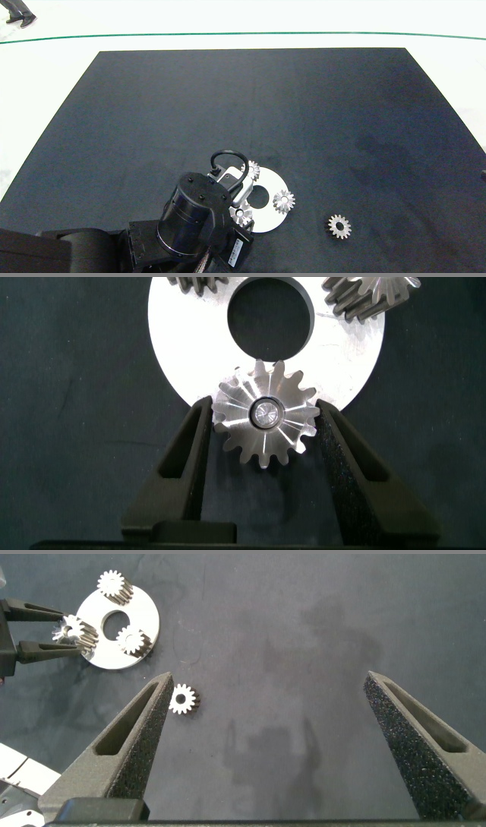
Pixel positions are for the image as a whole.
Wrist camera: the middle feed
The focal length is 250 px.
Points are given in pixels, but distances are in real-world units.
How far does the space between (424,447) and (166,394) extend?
17.6cm

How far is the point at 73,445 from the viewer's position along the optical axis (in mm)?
144

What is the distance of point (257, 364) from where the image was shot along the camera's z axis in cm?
10.8

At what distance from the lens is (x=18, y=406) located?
0.459 ft

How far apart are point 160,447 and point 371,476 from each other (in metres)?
0.114

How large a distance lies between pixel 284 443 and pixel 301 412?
1.6 centimetres

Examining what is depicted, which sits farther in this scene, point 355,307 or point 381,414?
point 381,414

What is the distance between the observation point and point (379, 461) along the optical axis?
0.281 feet

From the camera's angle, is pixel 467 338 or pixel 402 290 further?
pixel 467 338

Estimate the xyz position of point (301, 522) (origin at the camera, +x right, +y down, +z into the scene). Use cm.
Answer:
(3.9, 7.3, 16.3)

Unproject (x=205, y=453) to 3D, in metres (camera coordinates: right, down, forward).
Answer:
(-0.015, 0.016, 0.101)

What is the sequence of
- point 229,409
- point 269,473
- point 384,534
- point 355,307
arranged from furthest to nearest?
point 269,473, point 355,307, point 229,409, point 384,534

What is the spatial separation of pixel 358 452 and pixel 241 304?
10.7 cm

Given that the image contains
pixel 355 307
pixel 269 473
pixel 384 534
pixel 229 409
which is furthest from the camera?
pixel 269 473

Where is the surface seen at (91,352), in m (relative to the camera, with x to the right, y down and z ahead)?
(-0.088, -0.035, 0.142)

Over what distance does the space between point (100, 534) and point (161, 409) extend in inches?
3.37

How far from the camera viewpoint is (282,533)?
0.162 metres

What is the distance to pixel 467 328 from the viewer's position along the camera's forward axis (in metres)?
0.166

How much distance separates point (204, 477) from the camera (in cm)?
9.8

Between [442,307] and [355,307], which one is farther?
[442,307]

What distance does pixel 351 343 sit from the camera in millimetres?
141

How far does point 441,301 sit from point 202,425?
7.10 inches

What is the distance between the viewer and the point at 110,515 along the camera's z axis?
14.9 centimetres
